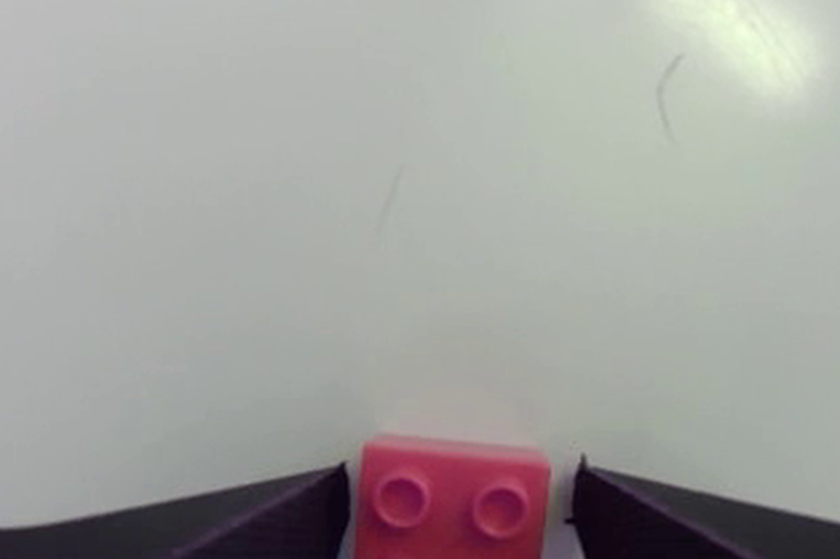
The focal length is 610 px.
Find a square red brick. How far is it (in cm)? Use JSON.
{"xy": [450, 496], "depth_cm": 9.9}
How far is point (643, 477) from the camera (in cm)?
11.5
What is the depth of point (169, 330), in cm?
12.3
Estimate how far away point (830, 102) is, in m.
0.121
